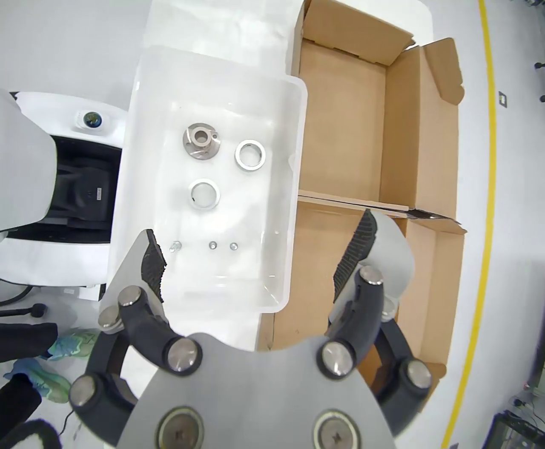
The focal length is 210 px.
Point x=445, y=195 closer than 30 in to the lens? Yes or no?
yes
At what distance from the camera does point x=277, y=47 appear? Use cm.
about 34.4 cm
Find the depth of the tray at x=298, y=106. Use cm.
about 26.5 cm
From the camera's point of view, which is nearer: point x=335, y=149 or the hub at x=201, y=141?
the hub at x=201, y=141
